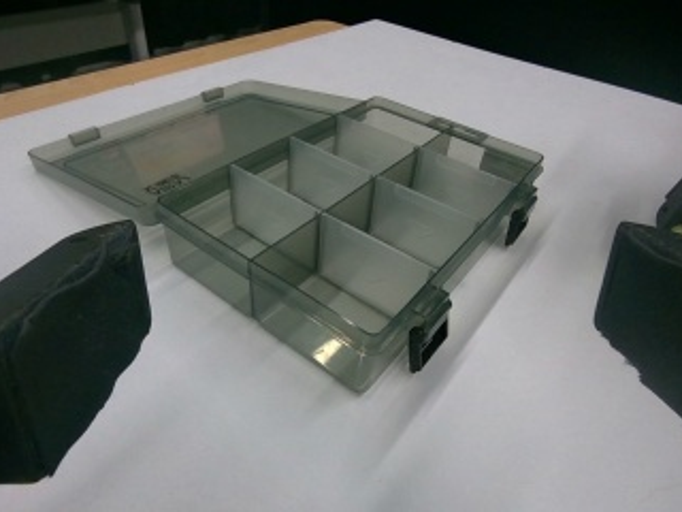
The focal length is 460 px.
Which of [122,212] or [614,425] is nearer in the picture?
[614,425]

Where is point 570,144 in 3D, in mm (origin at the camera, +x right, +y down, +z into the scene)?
(207, -101, 418)

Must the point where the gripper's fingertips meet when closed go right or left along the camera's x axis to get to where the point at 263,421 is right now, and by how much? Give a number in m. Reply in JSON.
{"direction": "left", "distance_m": 0.041}

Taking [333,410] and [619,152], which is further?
[619,152]

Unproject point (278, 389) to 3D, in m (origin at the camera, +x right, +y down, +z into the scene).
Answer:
(-0.027, 0.057, 0.197)

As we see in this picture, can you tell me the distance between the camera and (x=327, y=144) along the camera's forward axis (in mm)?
314

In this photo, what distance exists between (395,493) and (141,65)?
51.5 centimetres

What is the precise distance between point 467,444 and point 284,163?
189 millimetres

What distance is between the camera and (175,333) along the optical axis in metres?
0.214

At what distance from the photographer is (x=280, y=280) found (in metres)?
0.187

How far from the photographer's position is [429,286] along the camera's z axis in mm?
192

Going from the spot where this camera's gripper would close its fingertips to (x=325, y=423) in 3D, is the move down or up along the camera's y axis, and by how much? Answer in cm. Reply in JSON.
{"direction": "down", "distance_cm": 6.6}

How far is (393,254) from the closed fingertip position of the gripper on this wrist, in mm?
101

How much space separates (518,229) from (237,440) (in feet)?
0.660

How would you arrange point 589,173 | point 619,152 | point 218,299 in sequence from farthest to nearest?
point 619,152 > point 589,173 > point 218,299

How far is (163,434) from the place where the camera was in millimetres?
177

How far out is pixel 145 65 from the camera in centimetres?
51.2

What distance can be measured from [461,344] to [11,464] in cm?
19.4

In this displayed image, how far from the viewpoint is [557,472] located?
17.9 cm

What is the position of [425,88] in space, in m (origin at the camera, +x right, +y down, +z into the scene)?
(0.089, -0.176, 0.487)

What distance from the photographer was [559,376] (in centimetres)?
21.5

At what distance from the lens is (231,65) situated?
48.5 cm

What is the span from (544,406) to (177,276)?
18.8cm

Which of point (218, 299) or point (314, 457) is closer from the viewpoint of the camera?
point (314, 457)

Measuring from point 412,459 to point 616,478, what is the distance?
8.1cm

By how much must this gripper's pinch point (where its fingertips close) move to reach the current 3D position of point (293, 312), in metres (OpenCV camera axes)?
(-0.030, 0.022, 0.085)

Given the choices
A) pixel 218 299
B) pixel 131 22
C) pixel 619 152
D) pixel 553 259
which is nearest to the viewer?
pixel 218 299
